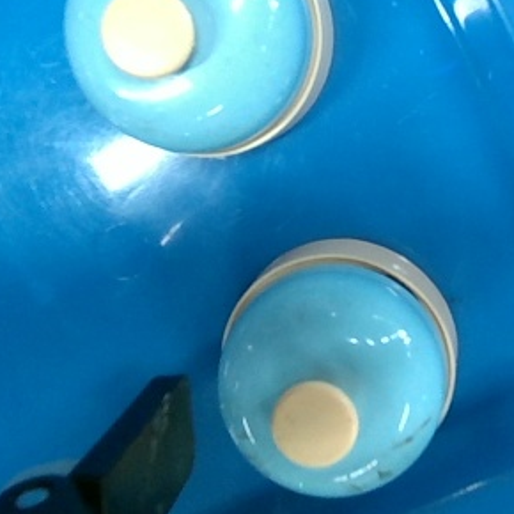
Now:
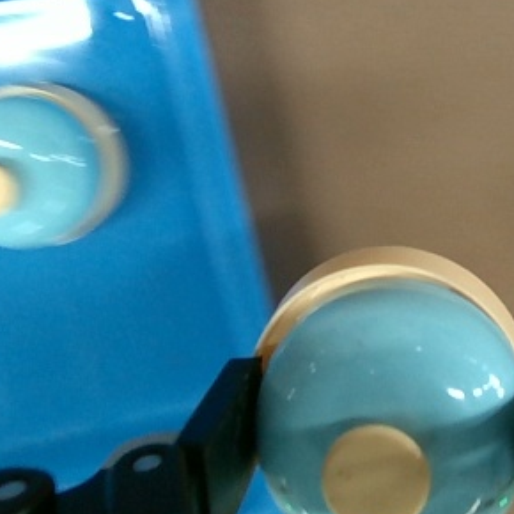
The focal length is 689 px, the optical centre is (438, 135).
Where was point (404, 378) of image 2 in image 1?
moved
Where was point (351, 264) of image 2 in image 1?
moved
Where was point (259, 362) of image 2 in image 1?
on the gripper
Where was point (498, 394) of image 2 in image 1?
moved
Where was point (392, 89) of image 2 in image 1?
out of view
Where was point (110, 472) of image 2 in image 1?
on the gripper
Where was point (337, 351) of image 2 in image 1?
moved
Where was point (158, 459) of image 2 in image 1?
on the gripper
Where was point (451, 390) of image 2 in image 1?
moved
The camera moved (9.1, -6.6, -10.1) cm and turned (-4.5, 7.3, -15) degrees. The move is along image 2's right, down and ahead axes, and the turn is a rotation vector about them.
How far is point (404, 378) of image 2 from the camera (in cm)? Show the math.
Same point in image 1: it moved, so can't triangulate
Estimated depth ≈ 12.5 cm
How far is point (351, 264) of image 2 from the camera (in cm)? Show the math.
Same point in image 1: it moved, so can't triangulate
Estimated depth ≈ 14.9 cm
